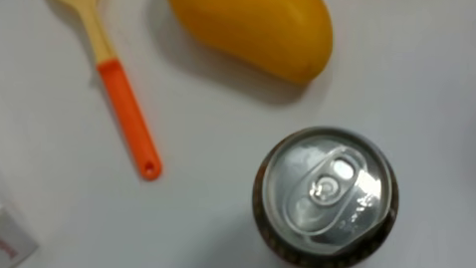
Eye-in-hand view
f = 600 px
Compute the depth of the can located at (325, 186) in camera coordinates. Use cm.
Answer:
about 25.0 cm
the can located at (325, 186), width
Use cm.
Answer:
about 6.1 cm
